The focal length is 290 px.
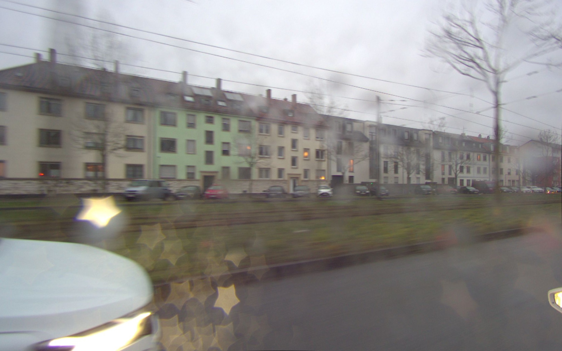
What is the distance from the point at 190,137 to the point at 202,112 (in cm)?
350

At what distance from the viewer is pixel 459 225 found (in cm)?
802

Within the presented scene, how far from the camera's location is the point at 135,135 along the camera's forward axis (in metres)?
33.3

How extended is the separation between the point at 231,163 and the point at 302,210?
27.3 m

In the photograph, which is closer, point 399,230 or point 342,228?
point 399,230

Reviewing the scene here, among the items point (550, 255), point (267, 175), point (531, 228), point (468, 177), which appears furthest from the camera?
point (468, 177)

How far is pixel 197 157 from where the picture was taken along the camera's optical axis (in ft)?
120

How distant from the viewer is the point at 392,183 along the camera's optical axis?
55061 millimetres

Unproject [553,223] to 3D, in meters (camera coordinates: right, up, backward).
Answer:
(9.40, -1.52, -10.01)

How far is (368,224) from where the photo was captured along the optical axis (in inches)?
311

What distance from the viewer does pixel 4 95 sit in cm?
2744

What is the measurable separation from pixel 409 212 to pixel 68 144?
3334 cm

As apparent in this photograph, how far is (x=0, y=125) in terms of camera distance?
27.4m

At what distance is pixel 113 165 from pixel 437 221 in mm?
33234

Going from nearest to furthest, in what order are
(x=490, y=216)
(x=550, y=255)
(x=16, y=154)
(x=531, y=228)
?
(x=550, y=255), (x=531, y=228), (x=490, y=216), (x=16, y=154)

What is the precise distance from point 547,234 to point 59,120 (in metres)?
37.9

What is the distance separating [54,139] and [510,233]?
39.8 metres

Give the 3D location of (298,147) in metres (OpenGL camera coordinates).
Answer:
(2.41, 4.49, -44.34)

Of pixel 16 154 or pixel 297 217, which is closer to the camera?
pixel 297 217

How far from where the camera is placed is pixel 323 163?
46.8 meters

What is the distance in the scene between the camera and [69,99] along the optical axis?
30.0m

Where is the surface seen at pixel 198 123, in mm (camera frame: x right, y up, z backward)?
(-10728, 6578, -36629)

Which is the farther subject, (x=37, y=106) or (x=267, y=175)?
(x=267, y=175)
